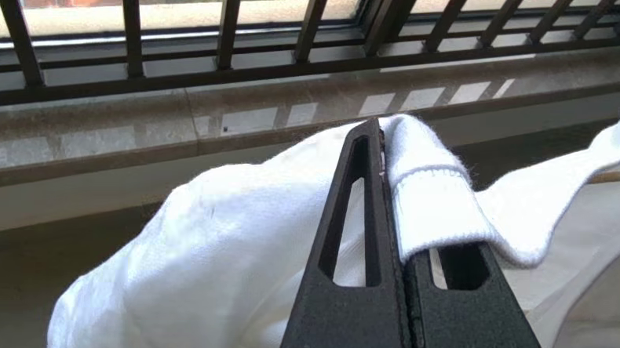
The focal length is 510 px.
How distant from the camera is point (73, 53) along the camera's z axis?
29.18 inches

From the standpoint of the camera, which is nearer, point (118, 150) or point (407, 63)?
point (118, 150)

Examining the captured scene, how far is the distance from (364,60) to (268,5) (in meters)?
0.192

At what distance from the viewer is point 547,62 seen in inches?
42.00

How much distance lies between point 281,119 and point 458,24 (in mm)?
412

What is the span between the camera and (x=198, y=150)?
2.642 feet

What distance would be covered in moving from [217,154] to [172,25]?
0.209 metres

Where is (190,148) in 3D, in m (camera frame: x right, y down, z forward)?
(-0.182, -0.039, 0.792)

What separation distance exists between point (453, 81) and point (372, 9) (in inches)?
9.20

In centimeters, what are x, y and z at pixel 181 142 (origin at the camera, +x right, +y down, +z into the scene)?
(-19.2, -4.8, 77.9)

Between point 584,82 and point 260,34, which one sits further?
point 584,82

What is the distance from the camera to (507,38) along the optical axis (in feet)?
3.236

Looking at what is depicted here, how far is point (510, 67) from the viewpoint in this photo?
1.035 meters

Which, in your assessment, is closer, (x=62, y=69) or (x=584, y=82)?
(x=62, y=69)

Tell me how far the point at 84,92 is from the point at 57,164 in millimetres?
106

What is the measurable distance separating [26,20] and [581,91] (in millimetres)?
1030

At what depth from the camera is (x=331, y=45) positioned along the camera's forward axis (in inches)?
34.36

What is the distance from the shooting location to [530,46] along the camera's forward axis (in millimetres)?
1004

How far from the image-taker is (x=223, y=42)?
29.62 inches

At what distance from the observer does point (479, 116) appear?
102.2 cm

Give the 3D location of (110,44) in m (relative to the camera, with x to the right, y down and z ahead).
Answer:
(-0.294, -0.192, 0.763)
